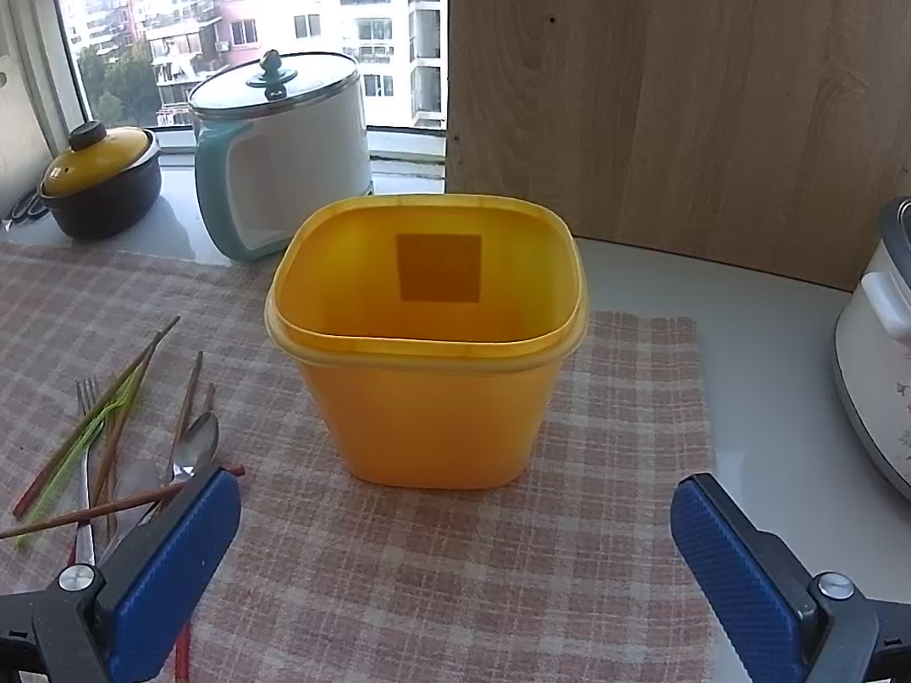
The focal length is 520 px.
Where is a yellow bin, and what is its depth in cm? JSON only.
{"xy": [430, 320], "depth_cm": 32.0}
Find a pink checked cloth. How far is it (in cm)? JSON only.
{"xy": [402, 656], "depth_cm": 24.5}
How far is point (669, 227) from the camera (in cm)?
45.8
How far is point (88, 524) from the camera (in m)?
0.283
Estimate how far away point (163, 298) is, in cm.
46.1
